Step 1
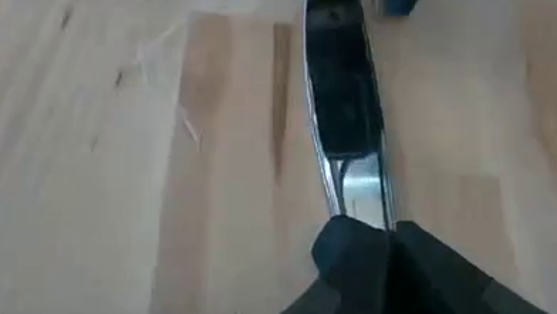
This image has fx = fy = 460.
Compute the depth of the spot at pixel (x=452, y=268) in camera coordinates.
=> 75 millimetres
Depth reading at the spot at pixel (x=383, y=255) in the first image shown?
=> 84 millimetres
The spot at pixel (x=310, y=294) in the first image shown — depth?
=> 68 millimetres
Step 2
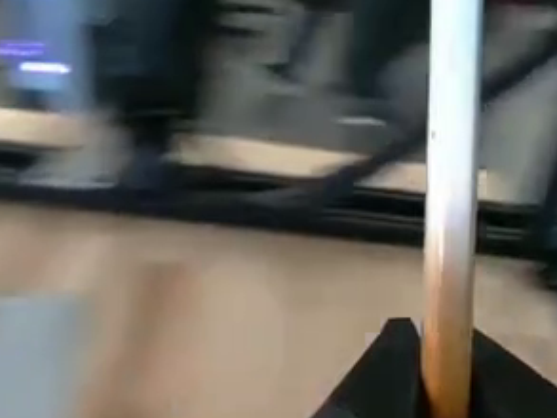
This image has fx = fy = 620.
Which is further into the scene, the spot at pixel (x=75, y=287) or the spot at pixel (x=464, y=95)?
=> the spot at pixel (x=75, y=287)
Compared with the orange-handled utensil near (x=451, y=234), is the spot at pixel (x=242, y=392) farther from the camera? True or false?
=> true
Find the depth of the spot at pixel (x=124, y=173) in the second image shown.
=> 550 millimetres
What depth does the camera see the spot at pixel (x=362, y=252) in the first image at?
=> 84 millimetres
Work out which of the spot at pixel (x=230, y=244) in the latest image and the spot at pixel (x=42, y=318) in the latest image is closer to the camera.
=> the spot at pixel (x=42, y=318) in the latest image
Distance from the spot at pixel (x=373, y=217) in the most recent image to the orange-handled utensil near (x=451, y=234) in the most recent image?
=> 475 millimetres
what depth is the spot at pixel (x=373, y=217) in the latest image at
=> 550 millimetres
